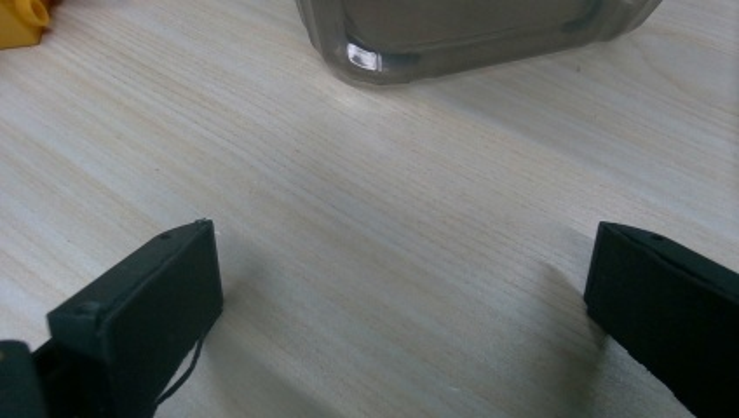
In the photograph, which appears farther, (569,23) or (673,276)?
(569,23)

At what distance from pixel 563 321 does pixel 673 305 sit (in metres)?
0.035

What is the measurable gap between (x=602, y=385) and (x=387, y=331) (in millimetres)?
51

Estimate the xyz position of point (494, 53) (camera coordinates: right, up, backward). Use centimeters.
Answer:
(4.5, 5.6, -13.6)

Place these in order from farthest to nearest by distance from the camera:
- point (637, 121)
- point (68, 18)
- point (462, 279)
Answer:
point (68, 18)
point (637, 121)
point (462, 279)

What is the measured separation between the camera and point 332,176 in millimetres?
113

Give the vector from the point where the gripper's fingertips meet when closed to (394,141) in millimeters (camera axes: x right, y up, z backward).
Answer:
(-1, 28, -7)

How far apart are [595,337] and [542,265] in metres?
0.021

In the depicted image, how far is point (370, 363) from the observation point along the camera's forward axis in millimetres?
90

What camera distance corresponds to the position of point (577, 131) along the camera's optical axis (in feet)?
0.398

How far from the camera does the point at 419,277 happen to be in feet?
0.326

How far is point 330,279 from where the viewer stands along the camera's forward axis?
99mm

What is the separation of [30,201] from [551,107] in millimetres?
164

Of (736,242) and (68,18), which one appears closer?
(736,242)

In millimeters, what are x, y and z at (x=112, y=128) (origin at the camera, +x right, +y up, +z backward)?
(-83, 26, -122)

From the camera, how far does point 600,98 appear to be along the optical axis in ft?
0.418

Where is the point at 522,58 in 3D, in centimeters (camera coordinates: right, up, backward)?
(5.5, 5.4, -13.6)

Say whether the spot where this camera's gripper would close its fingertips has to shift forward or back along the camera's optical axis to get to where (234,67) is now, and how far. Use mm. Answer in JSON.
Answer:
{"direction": "forward", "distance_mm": 22}

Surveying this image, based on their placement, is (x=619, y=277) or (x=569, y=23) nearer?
(x=619, y=277)

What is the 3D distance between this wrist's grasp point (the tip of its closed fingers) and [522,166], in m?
0.043

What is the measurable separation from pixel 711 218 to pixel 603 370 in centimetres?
5.8

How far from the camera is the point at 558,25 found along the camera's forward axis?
14.2cm

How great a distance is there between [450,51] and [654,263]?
0.323ft

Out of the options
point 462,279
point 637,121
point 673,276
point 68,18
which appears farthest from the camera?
point 68,18

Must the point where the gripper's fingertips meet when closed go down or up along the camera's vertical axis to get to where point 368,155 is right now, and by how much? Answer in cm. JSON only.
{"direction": "up", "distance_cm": 2.3}

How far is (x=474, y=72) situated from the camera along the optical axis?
0.133 meters

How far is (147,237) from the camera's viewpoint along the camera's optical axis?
10.4 cm
